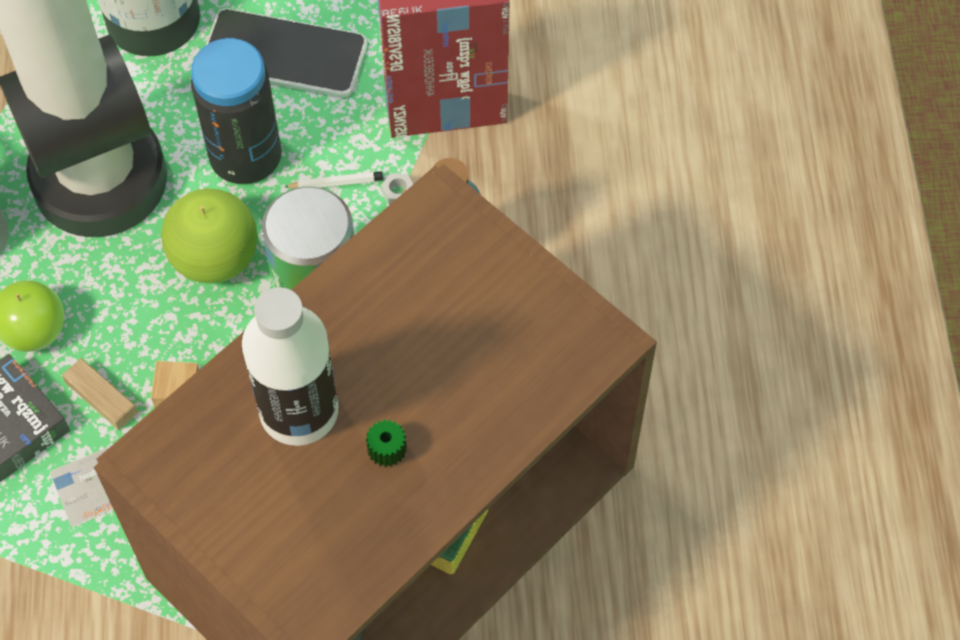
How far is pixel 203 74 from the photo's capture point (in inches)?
61.18

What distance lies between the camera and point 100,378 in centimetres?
156.0

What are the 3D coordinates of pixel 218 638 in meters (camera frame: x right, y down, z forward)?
(-0.197, 0.240, 1.417)

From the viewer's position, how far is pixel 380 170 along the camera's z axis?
65.90 inches

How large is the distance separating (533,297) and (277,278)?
0.285 m

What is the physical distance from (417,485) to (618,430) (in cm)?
24.6

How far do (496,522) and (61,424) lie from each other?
14.35 inches

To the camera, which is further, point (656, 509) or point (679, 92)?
point (679, 92)

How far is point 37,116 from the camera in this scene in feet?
4.963

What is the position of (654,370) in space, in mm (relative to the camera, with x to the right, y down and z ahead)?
(147, 42, 1584)

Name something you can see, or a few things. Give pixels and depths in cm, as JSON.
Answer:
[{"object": "gear", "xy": [386, 443], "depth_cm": 128.0}, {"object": "phone", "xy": [297, 50], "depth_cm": 172.4}]

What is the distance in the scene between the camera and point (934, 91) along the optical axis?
2.656 m

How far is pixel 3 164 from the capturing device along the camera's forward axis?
1.677 metres

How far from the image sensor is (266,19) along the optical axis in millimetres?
1740

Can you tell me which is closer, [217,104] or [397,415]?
[397,415]

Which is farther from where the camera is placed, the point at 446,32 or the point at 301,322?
the point at 446,32

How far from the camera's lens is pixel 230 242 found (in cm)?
156.7

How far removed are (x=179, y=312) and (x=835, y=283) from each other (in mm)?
563
